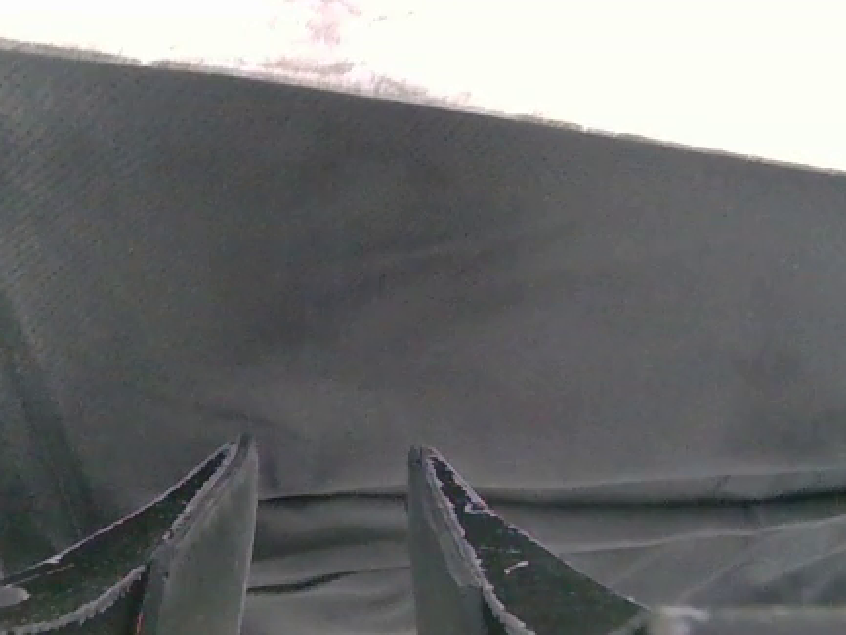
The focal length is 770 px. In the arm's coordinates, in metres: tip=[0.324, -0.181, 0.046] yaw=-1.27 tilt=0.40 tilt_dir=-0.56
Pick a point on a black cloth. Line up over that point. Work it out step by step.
Black cloth: pixel (696, 364)
Spot straight below the gripper: (289, 359)
Error right in the image ≈ 0.114 m
Error up in the image ≈ -0.021 m
Image right, in the arm's axes = (cos(yaw), sin(yaw)) = (cos(-1.27), sin(-1.27)) = (0.296, -0.955)
Image up, in the arm's axes = (-sin(yaw), cos(yaw)) = (0.955, 0.296)
Move = error right × image right + error up × image up = 0.114 × (0.296, -0.955) + (-0.021) × (0.955, 0.296) = (0.014, -0.115) m
New position = tip + move = (0.324, -0.181) + (0.014, -0.115) = (0.338, -0.296) m
Length of the move = √(0.014² + (-0.115)²) = 0.116 m
Lined up before the move (within 0.02 m)? 0.116 ≥ 0.02, so no
